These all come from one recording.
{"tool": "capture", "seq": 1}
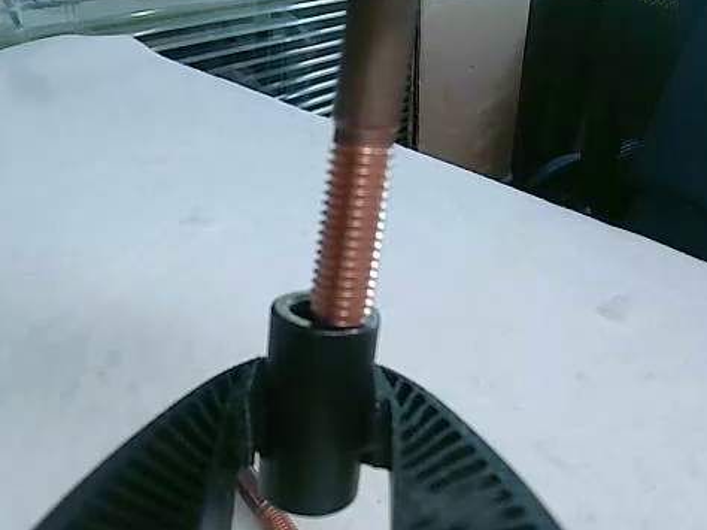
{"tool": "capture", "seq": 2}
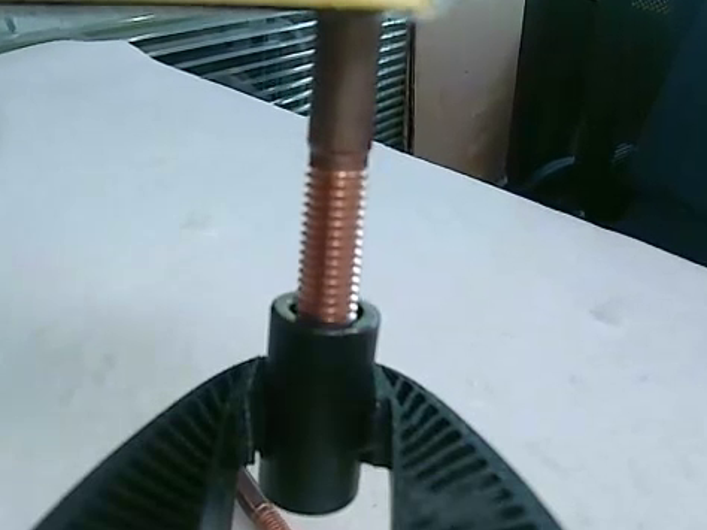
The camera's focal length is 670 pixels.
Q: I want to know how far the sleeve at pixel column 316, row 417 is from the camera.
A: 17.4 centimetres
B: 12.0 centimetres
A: B: 12.0 centimetres
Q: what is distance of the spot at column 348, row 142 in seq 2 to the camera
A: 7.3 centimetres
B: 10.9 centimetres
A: B: 10.9 centimetres
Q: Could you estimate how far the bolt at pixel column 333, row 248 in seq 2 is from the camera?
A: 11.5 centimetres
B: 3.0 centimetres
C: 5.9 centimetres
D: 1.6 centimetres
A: A: 11.5 centimetres
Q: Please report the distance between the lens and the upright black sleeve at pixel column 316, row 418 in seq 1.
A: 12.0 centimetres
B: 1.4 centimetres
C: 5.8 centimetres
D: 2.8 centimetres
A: A: 12.0 centimetres
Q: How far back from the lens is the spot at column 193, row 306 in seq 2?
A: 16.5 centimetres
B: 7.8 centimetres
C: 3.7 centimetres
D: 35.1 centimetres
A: D: 35.1 centimetres
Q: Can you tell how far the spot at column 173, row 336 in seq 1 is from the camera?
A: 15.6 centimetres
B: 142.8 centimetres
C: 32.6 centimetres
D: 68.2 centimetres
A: C: 32.6 centimetres
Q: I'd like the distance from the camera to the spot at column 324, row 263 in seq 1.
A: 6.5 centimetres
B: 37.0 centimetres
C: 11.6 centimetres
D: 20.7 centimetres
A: C: 11.6 centimetres
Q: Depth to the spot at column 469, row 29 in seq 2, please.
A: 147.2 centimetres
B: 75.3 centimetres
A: A: 147.2 centimetres
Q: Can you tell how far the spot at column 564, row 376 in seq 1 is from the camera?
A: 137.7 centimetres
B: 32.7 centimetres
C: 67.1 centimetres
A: B: 32.7 centimetres
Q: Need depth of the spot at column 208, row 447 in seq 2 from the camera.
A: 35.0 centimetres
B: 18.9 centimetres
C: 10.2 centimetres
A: C: 10.2 centimetres
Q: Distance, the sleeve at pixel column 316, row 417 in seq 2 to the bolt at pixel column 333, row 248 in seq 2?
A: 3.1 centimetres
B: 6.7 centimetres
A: A: 3.1 centimetres
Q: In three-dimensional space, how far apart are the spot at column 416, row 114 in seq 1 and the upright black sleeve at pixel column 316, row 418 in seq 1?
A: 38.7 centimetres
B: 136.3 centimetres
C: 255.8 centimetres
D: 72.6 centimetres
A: B: 136.3 centimetres
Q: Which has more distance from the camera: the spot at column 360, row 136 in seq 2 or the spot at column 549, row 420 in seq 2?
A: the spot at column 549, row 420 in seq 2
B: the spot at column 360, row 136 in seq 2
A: A: the spot at column 549, row 420 in seq 2
